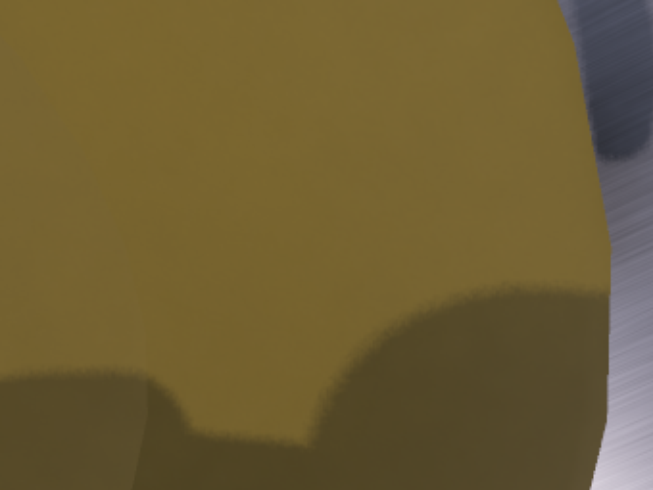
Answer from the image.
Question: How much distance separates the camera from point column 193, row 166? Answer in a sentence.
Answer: The distance from the camera to point column 193, row 166 is 4.5 inches.

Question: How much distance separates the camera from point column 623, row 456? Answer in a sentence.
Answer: The distance from the camera to point column 623, row 456 is 5.9 inches.

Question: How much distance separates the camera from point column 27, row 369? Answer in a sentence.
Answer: The distance from the camera to point column 27, row 369 is 5.3 inches.

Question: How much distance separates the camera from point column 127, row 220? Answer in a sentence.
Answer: The distance from the camera to point column 127, row 220 is 4.8 inches.

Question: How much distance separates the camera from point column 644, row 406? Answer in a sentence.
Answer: The distance from the camera to point column 644, row 406 is 5.7 inches.

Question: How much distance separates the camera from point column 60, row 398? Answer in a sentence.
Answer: The distance from the camera to point column 60, row 398 is 5.4 inches.

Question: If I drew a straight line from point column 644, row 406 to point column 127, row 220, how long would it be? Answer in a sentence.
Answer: Going straight from point column 644, row 406 to point column 127, row 220 covers 3.1 inches.

